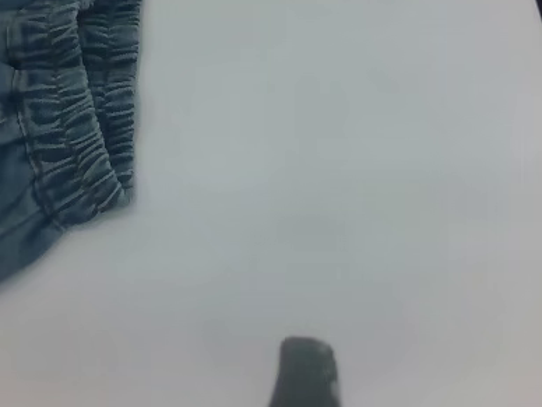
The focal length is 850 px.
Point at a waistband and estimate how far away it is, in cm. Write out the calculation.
Position in the image: (78, 76)
Edge pixels: (12, 65), (135, 73)
Apparent size = sqrt((135 - 12)**2 + (73 - 65)**2) = 123 px
True size ~ 7.1 cm
Depth = focal length * true size / apparent size = 850 * 7.1 / 123 = 49.1 cm
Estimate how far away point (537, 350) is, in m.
0.413
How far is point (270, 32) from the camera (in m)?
0.532
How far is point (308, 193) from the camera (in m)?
0.469
